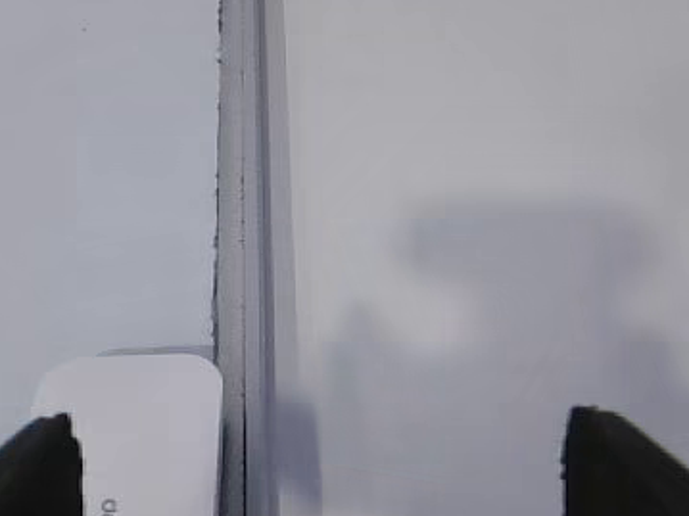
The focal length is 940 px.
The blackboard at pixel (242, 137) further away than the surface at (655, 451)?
yes
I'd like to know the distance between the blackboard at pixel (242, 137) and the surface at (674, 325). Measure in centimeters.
19.1 cm
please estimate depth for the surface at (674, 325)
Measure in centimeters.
35.4 cm
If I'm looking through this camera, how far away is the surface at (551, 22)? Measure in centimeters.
46.0 cm
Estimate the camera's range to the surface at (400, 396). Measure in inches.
13.3 in
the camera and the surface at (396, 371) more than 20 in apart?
no
